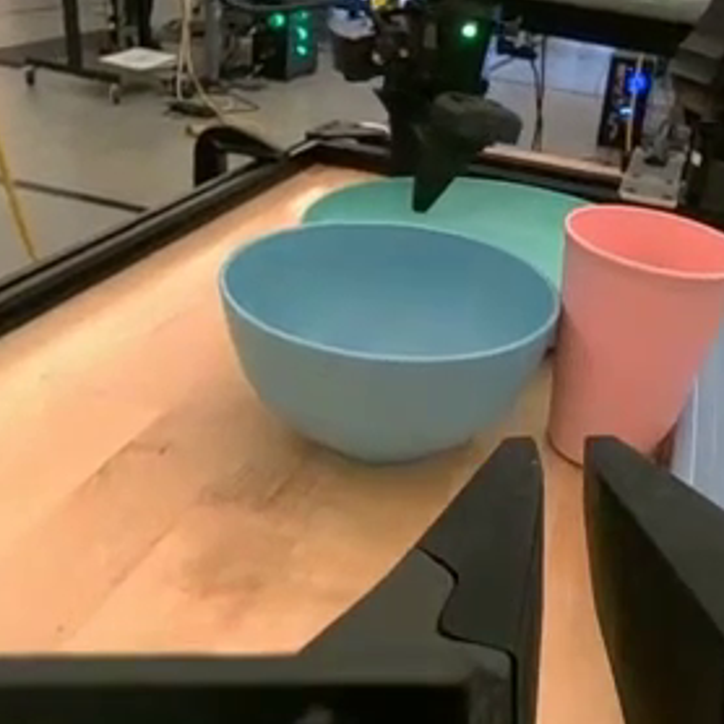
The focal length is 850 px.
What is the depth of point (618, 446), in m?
0.103
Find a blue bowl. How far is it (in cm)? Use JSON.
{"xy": [386, 334], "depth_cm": 44.3}
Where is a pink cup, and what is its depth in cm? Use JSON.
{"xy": [649, 321], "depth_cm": 35.4}
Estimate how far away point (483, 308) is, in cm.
42.8
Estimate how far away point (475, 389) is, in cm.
33.4
